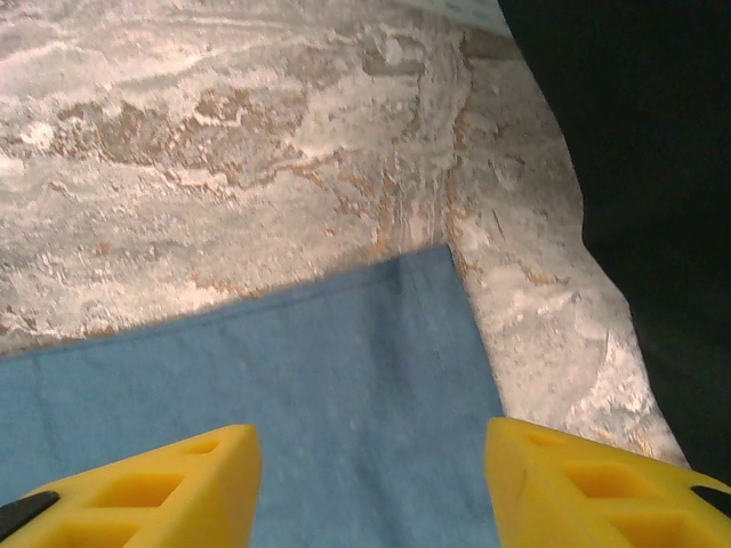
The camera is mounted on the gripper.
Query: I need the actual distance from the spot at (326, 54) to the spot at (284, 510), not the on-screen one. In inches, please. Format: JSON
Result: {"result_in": 7.4}
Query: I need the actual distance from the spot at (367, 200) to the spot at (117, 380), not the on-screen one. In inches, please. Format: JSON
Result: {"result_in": 5.2}
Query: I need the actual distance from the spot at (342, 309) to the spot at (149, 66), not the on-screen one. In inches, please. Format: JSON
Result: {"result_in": 5.5}
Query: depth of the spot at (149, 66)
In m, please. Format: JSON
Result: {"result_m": 0.198}
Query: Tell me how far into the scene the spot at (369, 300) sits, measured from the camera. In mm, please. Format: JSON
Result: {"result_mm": 177}
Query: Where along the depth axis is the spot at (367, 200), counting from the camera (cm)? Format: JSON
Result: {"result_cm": 18.0}
